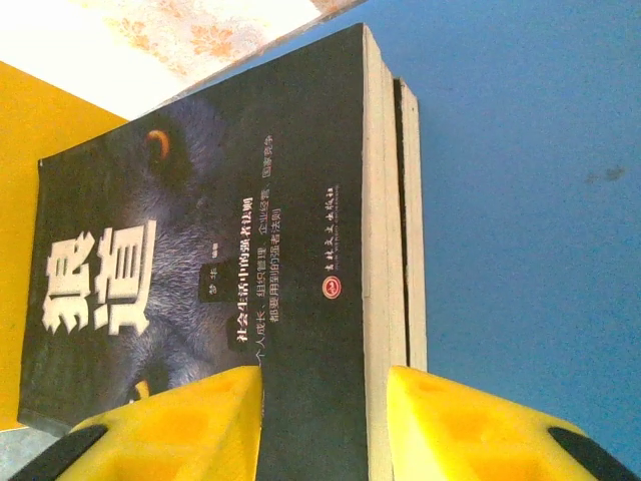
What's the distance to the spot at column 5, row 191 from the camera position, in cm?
21.4cm

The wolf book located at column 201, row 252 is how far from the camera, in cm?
14.2cm

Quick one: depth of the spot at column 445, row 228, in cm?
14.1cm

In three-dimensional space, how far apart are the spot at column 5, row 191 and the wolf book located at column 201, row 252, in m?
0.153m

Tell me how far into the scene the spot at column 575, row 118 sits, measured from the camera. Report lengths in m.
0.123m

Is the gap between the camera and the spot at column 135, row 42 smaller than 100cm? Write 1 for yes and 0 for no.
1

